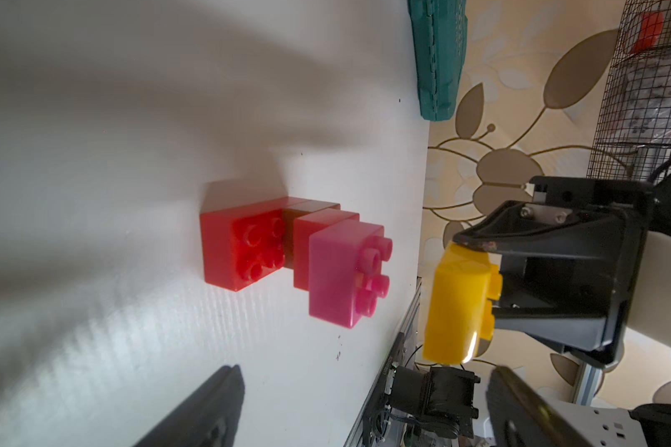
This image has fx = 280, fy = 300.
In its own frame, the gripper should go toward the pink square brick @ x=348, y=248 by 6 millimetres left and 35 millimetres up.
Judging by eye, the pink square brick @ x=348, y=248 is 101 millimetres from the camera.
